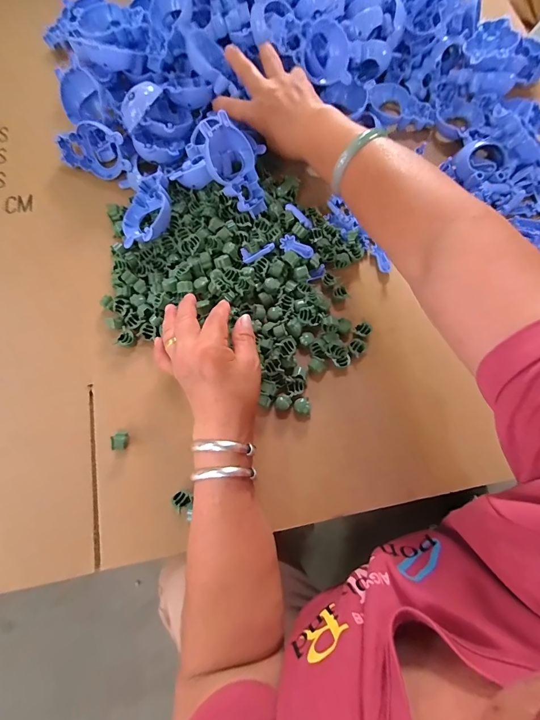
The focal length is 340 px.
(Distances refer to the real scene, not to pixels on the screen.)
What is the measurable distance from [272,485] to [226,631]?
117 millimetres

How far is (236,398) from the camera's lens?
27.4cm

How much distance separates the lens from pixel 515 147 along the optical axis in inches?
16.61

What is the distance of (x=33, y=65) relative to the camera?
52.7 centimetres

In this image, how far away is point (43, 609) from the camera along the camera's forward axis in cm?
65.0

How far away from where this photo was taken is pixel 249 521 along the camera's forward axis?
0.914ft

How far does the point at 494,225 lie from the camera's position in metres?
0.25

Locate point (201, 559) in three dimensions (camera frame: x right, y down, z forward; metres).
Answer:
(-0.057, 0.165, 0.280)

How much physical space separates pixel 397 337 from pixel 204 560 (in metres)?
0.29

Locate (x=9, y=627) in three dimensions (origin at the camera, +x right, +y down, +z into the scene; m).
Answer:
(-0.478, 0.492, 0.623)

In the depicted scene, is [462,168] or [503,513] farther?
[462,168]

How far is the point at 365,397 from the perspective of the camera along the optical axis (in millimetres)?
367

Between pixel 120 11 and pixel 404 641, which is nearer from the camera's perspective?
pixel 404 641

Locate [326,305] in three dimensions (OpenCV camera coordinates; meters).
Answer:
(0.064, -0.061, 0.385)

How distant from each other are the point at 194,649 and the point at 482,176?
0.57m

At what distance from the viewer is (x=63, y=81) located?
40.9 cm

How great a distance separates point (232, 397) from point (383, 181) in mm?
226

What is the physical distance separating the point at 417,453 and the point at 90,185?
0.51 metres

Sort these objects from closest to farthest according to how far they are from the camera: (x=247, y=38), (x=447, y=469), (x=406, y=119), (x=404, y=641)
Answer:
(x=404, y=641)
(x=447, y=469)
(x=247, y=38)
(x=406, y=119)

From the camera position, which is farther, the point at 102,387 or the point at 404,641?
the point at 102,387

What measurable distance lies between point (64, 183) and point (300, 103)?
306 mm

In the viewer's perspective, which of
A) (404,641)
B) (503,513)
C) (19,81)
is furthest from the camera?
(19,81)

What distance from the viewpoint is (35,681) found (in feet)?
2.02
